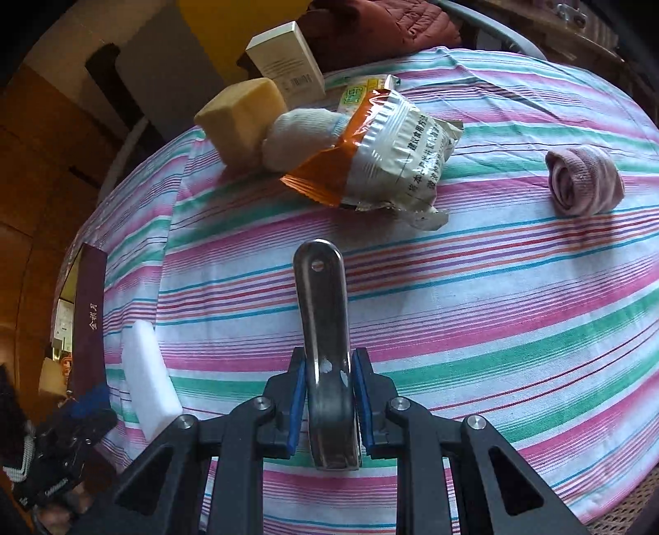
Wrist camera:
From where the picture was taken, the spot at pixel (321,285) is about 9 cm away.
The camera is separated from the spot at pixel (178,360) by 18 cm.
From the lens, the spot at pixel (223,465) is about 5 cm away.
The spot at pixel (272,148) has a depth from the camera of 18 cm.
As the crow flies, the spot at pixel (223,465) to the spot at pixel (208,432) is 2 cm.
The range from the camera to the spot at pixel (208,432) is 6 cm.
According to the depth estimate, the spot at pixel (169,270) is 21 cm from the camera.
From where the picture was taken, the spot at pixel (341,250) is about 16 cm away.
